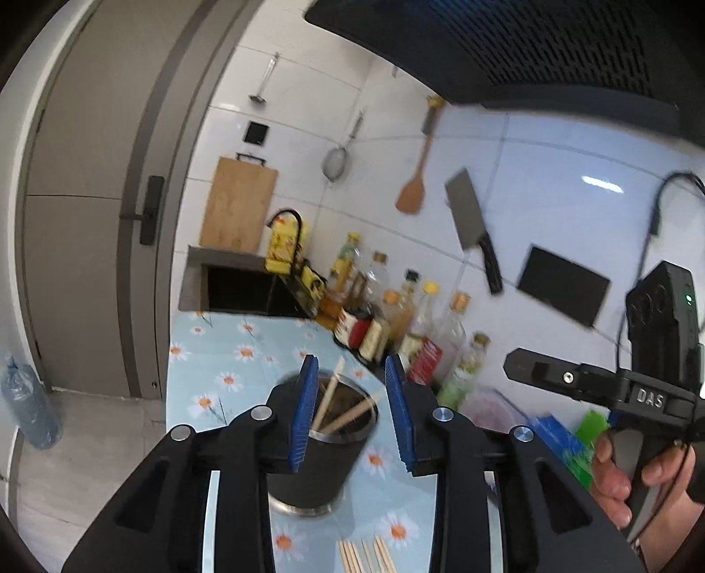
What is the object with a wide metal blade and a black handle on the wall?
It is a cleaver.
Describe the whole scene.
This is a kitchen with white tiled walls, a grey door on the left and a counter covered in a light blue floral cloth. Bottles stand along the wall, with utensils hanging above them. In front, a two-fingered gripper reaches toward a dark container, and a hand holds another black device on the right.
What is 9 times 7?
Nine times seven is 63.
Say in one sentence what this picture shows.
A gripper with blue-tipped fingers is held over a kitchen counter, near a dark container with wooden sticks in it.
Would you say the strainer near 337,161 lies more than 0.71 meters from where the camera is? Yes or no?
yes
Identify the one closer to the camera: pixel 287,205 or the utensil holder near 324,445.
the utensil holder near 324,445
